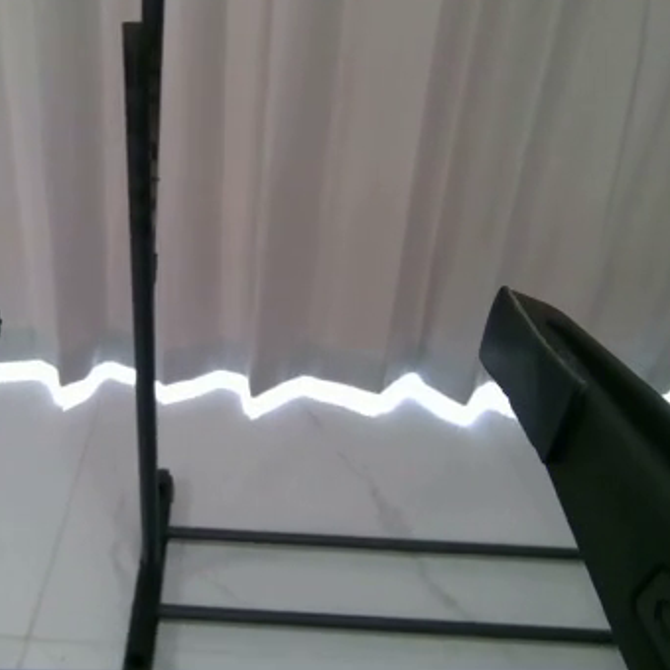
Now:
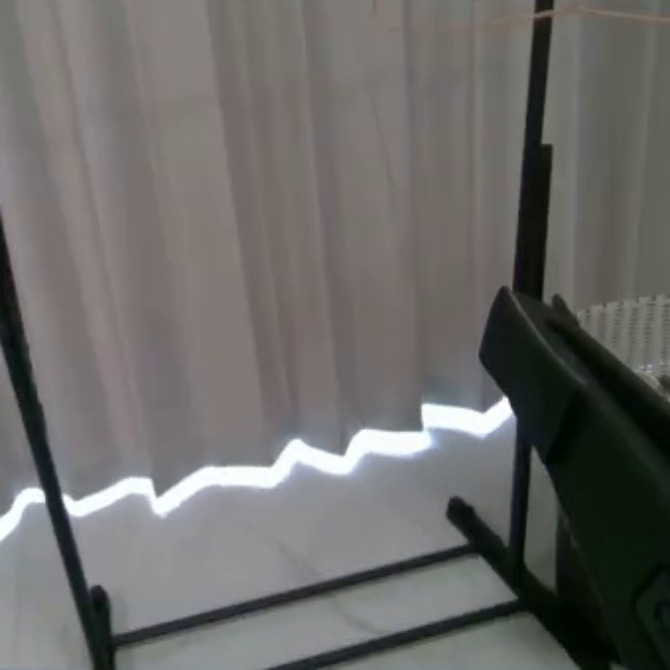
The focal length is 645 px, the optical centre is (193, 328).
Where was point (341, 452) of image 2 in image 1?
[463, 400]
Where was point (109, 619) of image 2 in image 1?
[170, 506]
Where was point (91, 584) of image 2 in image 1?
[160, 469]
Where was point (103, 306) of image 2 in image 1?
[242, 174]
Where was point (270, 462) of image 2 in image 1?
[379, 389]
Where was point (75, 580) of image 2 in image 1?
[147, 469]
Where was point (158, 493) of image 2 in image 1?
[252, 394]
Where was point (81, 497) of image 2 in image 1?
[170, 382]
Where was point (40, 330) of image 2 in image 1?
[167, 184]
